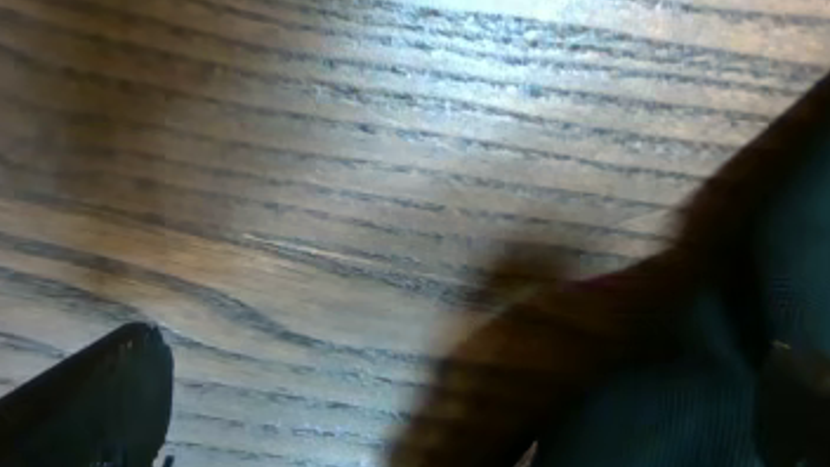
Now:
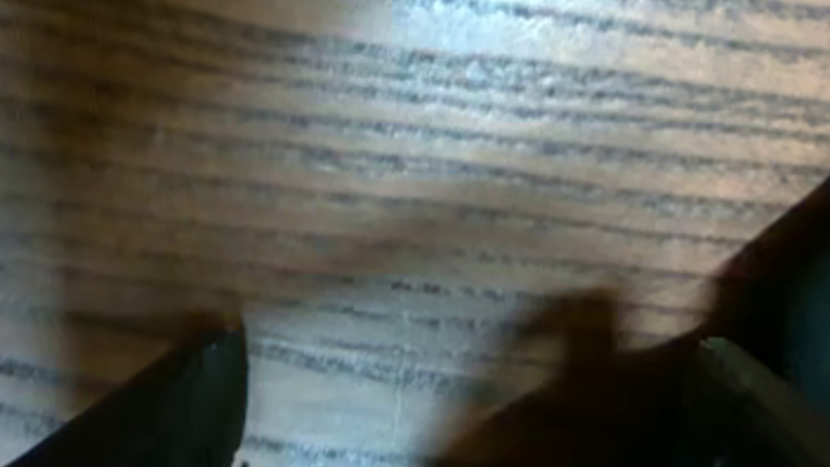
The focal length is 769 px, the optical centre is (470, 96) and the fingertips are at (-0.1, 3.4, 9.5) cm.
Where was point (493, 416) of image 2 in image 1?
[490, 322]
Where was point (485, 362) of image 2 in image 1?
[480, 274]
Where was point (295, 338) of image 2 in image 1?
[324, 246]
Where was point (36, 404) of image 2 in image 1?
[115, 292]
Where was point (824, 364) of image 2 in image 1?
[784, 284]
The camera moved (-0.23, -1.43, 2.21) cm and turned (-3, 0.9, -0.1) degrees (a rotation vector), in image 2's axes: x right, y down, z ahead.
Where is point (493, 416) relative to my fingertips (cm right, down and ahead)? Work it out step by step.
Match in image 1: (490, 322)
Lens distortion: small
With the camera's turn undone = (490, 322) rotated by (3, -0.9, 0.1) degrees = (477, 279)
Shift in y = 279 - 416 = -137 px
Pixels from centre = 279 - 96 = 183 px
Depth = (focal length * move down - pixels from centre * move ahead) / shift = (769 * (-1.43) - 183 * 2.21) / (-137) = (-1099.67 - 404.43) / (-137) = -1504.1 / (-137) = 11.0 cm
Right of the camera = (x - centre x) * depth / focal length = (493 - 470) * 11.0 / 769 = 0.3 cm
Down from the camera = (y - centre y) * depth / focal length = (416 - 96) * 11.0 / 769 = 4.6 cm
Offset = (right, down, depth) - fingertips = (0.3, 4.6, 11.0) - (-0.1, 3.4, 9.5) = (0.4, 1.2, 1.5) cm
Between the fingers? maybe
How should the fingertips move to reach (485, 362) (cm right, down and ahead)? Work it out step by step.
Match in image 1: (480, 274)
Lens distortion: small
With the camera's turn undone = (480, 274) rotated by (3, -0.9, 0.1) degrees = (468, 232)
Shift in y = 232 - 362 = -130 px
Pixels from centre = 232 - 96 = 136 px
Depth = (focal length * move down - pixels from centre * move ahead) / shift = (769 * (-1.43) - 136 * 2.21) / (-130) = (-1099.67 - 300.56) / (-130) = -1400.23 / (-130) = 10.8 cm
Right of the camera = (x - centre x) * depth / focal length = (485 - 470) * 10.8 / 769 = 0.2 cm
Down from the camera = (y - centre y) * depth / focal length = (362 - 96) * 10.8 / 769 = 3.7 cm
Offset = (right, down, depth) - fingertips = (0.2, 3.7, 10.8) - (-0.1, 3.4, 9.5) = (0.3, 0.3, 1.3) cm
Between the fingers? maybe
